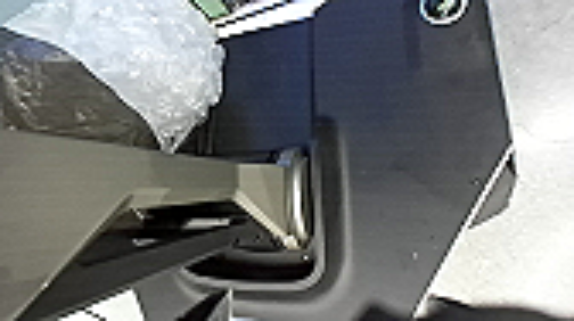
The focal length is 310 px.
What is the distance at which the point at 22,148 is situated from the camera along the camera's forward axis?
0.122 metres

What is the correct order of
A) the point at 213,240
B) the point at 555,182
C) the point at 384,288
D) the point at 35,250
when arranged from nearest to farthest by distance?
the point at 35,250 < the point at 213,240 < the point at 384,288 < the point at 555,182

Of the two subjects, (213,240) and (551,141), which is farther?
(551,141)

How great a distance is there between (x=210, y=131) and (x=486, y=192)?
1.222 ft

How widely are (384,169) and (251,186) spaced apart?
0.597 feet

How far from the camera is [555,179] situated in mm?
558

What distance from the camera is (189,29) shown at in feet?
1.183

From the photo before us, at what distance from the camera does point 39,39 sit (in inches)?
11.10

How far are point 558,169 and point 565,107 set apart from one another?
116mm

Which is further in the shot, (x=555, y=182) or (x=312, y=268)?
(x=555, y=182)

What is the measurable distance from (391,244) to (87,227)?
1.008 feet

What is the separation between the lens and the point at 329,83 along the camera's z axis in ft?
1.362

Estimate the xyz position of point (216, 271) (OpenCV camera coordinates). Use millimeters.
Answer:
(-95, 153, 424)

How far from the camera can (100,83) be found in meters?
0.292

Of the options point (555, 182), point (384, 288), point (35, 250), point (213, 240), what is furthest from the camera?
point (555, 182)

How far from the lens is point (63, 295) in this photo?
13.1 cm

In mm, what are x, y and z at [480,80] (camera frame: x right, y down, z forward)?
(224, -93, 357)

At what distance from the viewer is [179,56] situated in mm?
347

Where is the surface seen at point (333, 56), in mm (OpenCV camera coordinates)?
(64, -142, 421)

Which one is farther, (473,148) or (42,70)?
(473,148)

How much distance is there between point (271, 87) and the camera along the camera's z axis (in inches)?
18.41

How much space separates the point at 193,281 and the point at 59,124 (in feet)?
0.862

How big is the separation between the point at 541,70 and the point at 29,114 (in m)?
0.769
